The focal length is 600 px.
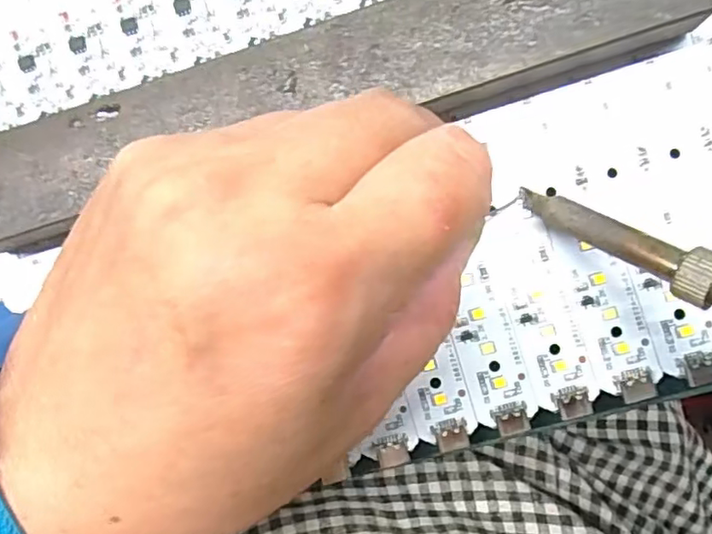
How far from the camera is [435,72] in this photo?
16.0 centimetres

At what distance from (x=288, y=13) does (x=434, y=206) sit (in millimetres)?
105

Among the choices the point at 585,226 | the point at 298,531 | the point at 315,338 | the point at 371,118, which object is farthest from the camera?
the point at 298,531

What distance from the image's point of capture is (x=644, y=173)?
168 millimetres

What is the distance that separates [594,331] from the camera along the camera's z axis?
16.6 cm

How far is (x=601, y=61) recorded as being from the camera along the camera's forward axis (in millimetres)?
169

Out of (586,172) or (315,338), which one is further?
(586,172)

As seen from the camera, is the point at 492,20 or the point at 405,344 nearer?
the point at 405,344

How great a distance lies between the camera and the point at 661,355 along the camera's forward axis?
16.3cm

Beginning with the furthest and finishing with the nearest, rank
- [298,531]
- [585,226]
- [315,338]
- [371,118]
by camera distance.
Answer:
1. [298,531]
2. [585,226]
3. [371,118]
4. [315,338]

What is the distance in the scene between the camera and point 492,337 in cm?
16.9

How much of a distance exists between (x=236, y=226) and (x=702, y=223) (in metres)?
0.133

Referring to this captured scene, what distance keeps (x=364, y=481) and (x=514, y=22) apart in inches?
8.28

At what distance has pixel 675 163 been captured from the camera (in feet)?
0.549

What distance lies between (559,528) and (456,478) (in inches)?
2.00

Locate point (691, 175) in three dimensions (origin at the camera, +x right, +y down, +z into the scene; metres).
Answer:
(0.092, -0.025, 0.167)

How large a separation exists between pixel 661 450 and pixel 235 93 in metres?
0.266

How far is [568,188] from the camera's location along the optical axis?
170 mm

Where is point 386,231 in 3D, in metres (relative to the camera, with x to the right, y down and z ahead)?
(0.005, -0.006, 0.099)

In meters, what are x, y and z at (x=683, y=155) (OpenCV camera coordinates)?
(0.090, -0.031, 0.167)

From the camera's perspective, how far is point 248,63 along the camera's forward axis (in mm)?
164

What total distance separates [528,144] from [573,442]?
182 millimetres

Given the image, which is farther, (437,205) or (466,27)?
(466,27)
